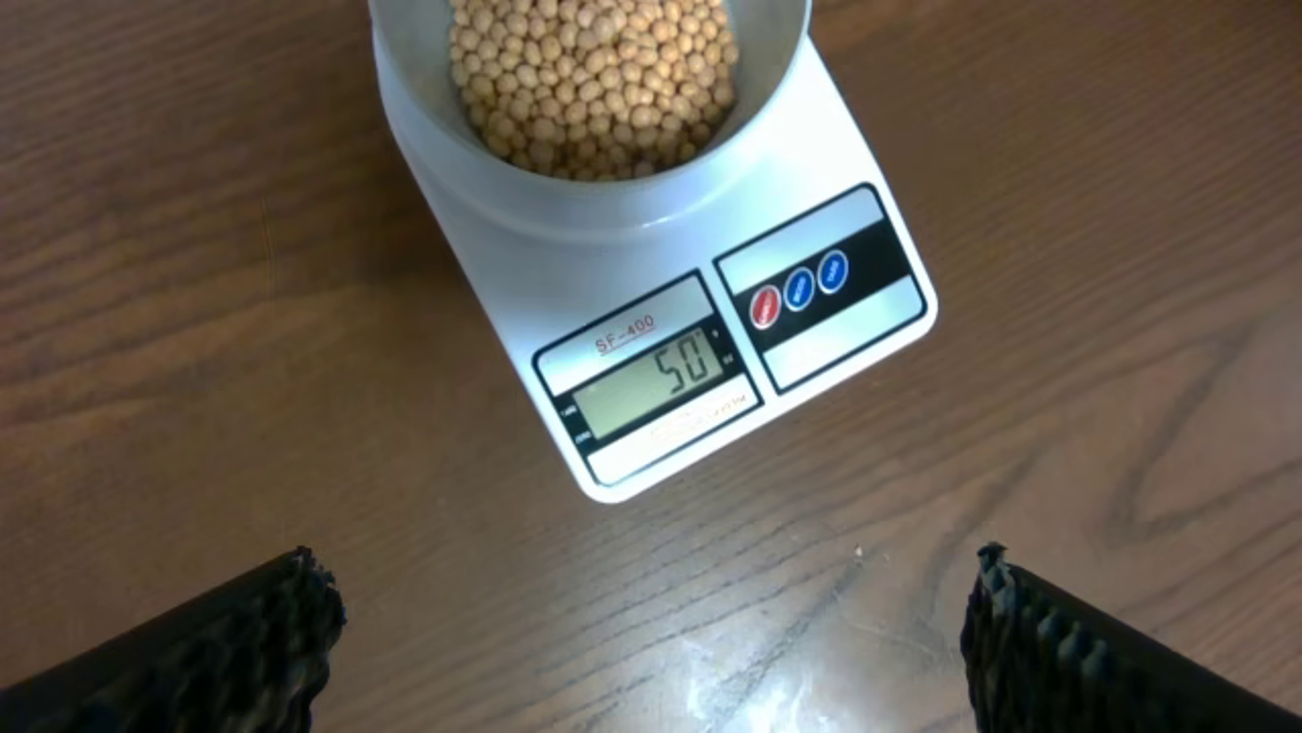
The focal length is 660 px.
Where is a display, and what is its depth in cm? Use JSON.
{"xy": [676, 367], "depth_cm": 23.8}
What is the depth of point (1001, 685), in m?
0.091
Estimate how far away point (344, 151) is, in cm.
24.9
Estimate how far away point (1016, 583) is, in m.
0.088
